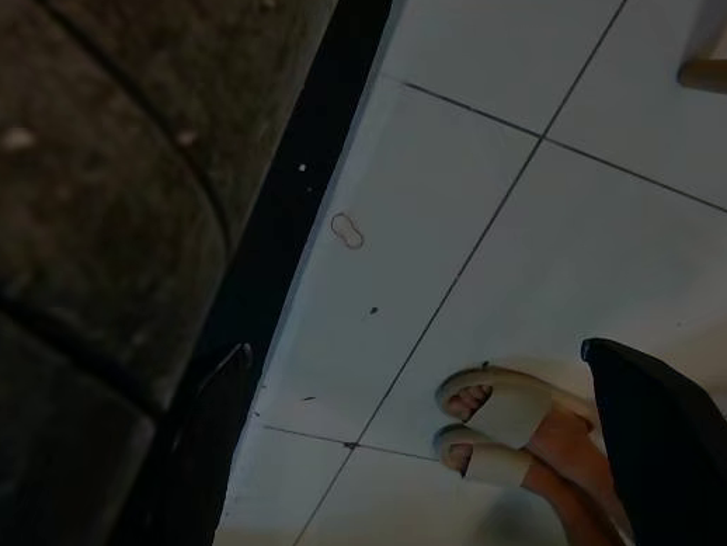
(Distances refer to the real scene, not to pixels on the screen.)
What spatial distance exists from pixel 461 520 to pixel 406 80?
0.74 meters

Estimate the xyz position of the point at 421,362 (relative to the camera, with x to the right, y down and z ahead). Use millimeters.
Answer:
(77, 118, 748)

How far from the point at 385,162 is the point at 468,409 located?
0.39m

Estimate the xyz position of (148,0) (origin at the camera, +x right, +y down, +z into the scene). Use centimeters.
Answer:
(-2.4, -3.0, 6.2)

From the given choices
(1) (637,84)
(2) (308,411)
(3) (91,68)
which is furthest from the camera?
(2) (308,411)

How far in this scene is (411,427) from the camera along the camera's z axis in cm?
81.2

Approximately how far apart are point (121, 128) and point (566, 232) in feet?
2.06

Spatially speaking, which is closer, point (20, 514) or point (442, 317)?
point (20, 514)

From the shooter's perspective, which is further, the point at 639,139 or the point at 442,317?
the point at 442,317

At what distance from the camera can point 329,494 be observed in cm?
92.6

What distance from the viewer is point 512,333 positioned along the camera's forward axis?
710 mm

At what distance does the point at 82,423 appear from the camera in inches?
2.70

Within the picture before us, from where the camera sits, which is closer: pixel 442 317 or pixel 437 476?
pixel 442 317

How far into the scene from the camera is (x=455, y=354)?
2.420ft

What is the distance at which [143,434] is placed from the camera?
77 mm

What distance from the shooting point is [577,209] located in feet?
2.04

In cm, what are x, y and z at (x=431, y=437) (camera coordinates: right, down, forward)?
(9.9, 24.0, 82.8)

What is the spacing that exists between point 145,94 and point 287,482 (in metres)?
0.91

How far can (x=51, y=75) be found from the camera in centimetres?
5.7

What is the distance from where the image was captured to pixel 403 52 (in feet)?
1.75

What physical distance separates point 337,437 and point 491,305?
0.32 meters

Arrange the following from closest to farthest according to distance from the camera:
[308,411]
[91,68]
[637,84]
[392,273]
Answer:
[91,68] < [637,84] < [392,273] < [308,411]

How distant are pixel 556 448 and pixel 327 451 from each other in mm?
335
